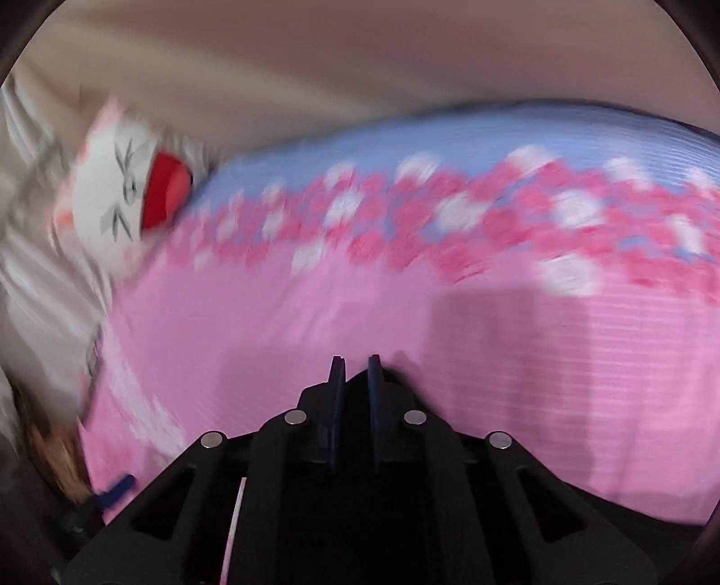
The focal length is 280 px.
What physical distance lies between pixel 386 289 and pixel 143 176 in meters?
0.545

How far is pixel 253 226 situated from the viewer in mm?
303

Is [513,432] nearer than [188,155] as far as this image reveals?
Yes

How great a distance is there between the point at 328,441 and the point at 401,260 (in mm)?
132

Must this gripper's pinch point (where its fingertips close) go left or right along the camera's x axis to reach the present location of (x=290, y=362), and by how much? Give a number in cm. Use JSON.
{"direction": "left", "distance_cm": 4.6}

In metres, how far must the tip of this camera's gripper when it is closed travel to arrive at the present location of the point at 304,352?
0.060

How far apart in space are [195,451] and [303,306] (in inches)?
5.62

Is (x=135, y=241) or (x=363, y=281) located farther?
(x=135, y=241)

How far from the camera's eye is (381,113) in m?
0.263

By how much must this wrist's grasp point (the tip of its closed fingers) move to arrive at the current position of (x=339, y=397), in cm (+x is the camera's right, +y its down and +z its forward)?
(-0.8, 0.1, -3.5)

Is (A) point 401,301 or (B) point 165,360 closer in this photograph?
(A) point 401,301

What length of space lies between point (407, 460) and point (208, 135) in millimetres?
505

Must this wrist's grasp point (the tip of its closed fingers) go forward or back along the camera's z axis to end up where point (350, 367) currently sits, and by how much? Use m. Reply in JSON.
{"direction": "forward", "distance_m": 0.027}

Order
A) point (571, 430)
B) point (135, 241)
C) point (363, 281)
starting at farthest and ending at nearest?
point (135, 241), point (363, 281), point (571, 430)

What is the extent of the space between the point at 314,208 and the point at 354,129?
132mm

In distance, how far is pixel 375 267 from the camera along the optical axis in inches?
7.40

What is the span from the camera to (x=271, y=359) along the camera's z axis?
0.607 ft

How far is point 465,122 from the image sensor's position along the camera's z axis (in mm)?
226

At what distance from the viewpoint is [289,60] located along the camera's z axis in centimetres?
19.5

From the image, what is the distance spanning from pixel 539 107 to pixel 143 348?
1.813 ft

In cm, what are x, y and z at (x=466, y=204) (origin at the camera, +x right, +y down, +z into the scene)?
(7.7, -6.3, 18.1)

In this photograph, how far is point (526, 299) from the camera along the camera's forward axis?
130mm

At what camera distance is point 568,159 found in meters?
0.156

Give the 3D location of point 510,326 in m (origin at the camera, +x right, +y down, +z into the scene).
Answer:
(0.079, 0.017, 0.128)

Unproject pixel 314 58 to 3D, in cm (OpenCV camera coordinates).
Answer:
(-4.1, -21.9, 18.7)

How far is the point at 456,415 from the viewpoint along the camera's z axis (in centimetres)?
11.8

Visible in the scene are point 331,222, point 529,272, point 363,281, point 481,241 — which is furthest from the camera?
point 331,222
